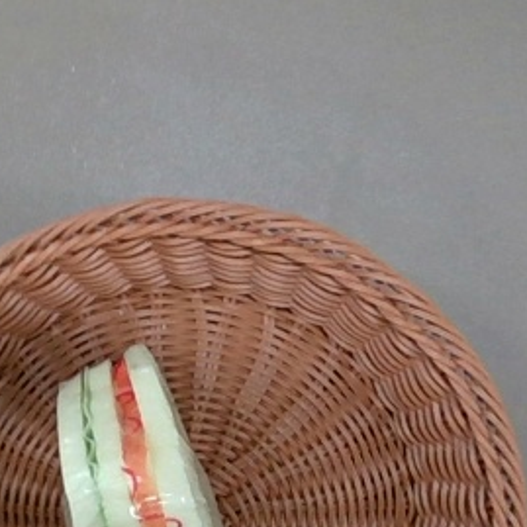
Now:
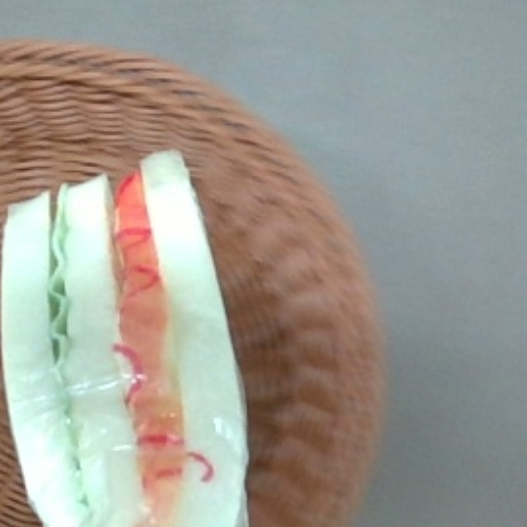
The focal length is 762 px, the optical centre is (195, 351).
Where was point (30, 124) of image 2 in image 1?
[154, 274]
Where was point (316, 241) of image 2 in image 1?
[463, 399]
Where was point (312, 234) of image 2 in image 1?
[458, 391]
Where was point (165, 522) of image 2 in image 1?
moved
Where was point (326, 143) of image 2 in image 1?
[448, 287]
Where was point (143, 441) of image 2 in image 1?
moved
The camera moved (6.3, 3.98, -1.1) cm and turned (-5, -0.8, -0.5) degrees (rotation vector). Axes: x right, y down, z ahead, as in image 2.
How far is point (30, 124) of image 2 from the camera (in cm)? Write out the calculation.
Match in image 1: (154, 274)
Lens distortion: small
Corrected for the turn = (154, 274) rotated by (5, 0.8, 0.5) degrees = (165, 206)
Parallax in x = 165 - 30 = 135 px
Pixels from centre = 165 - 195 = -30 px
Depth = (focal length · move right - pixels from centre · move ahead) / parallax = (762 · 6.3 - (-30) · (-1.1)) / 135 = (4800.6 - 33) / 135 = 4767.6 / 135 = 35.3 cm
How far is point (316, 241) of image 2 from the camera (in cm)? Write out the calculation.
Match in image 1: (463, 399)
Lens distortion: small
Corrected for the turn = (463, 399) rotated by (5, 0.8, 0.5) degrees = (474, 335)
Parallax in x = 474 - 316 = 158 px
Pixels from centre = 474 - 195 = 279 px
Depth = (focal length · move right - pixels from centre · move ahead) / parallax = (762 · 6.3 - 279 · (-1.1)) / 158 = (4800.6 - (-306.9)) / 158 = 5107.5 / 158 = 32.3 cm
